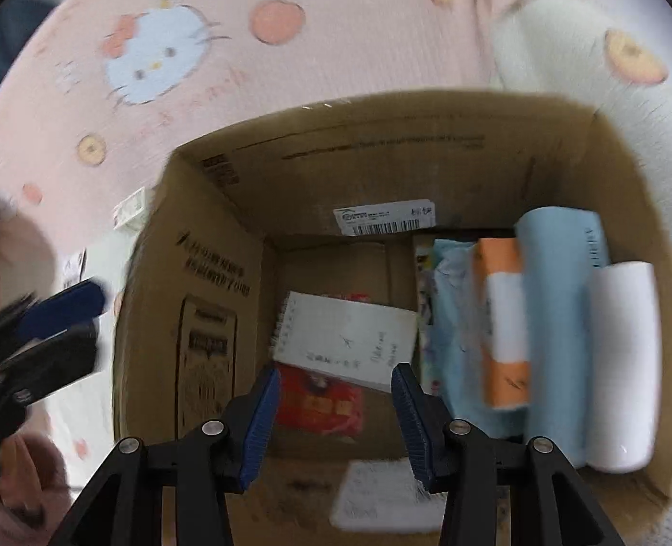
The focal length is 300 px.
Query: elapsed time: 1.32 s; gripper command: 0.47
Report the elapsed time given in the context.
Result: The elapsed time is 1.32 s.
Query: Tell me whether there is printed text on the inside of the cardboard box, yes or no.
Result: Yes, there is dark printed text on the inside of the box.
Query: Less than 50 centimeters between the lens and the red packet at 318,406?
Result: yep
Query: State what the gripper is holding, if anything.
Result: The gripper isn't holding anything; its fingers are open.
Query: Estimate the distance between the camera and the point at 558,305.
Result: 12.0 centimeters from the camera.
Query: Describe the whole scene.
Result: An open cardboard box sits on soft fabric printed with a cartoon cat and round fruit-like shapes. Inside the box are a white notepad, a red packet, and a group of light blue, orange and white items along the right side. Black and blue gripper fingers reach in from the bottom of the view, and part of another black and blue device shows at the left edge.
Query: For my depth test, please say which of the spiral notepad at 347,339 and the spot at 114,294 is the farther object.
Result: the spot at 114,294
